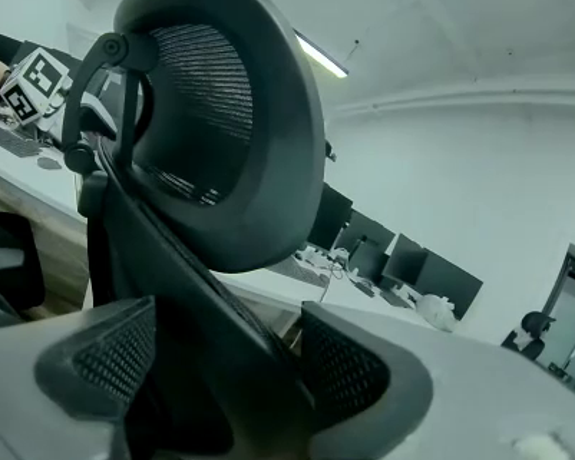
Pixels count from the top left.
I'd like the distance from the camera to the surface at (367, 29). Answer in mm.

1975 mm

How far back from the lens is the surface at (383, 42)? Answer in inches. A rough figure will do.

82 in

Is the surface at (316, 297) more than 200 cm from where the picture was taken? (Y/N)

N

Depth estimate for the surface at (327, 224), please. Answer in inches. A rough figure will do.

46 in

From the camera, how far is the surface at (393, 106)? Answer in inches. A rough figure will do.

102 in

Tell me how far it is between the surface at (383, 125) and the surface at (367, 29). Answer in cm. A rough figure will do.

138 cm

